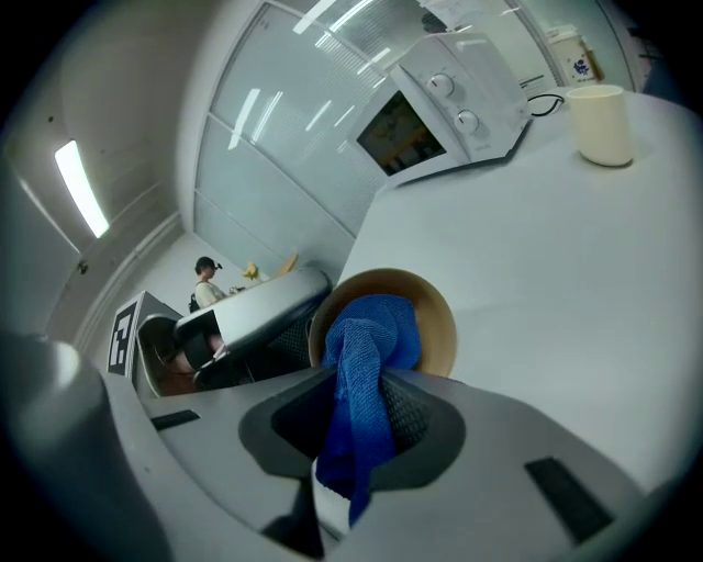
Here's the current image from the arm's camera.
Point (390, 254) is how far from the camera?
31.3 centimeters.

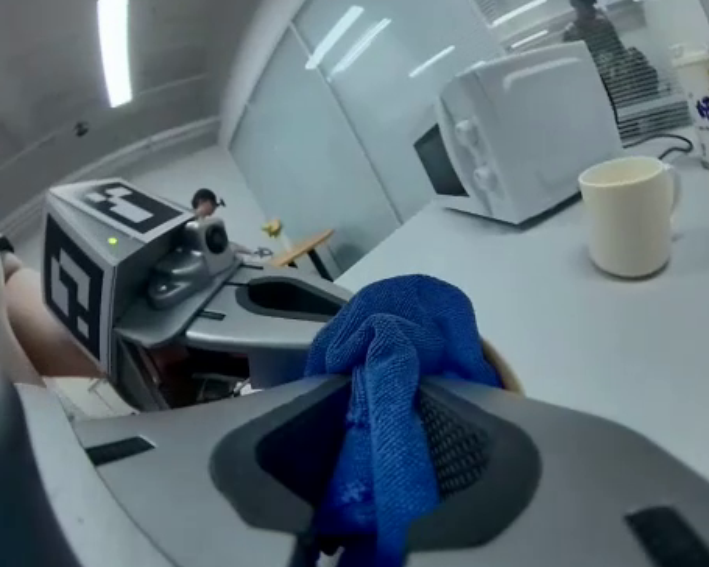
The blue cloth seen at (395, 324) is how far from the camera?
10.3 centimeters.

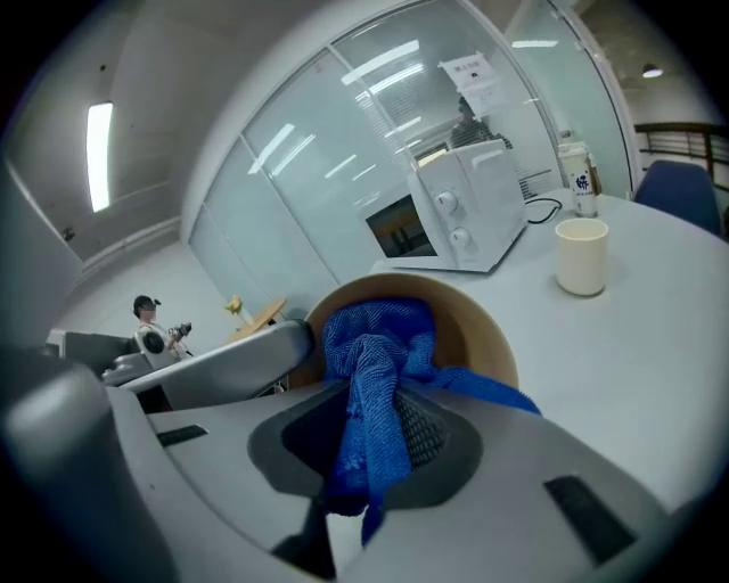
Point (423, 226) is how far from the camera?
35.8 centimeters.

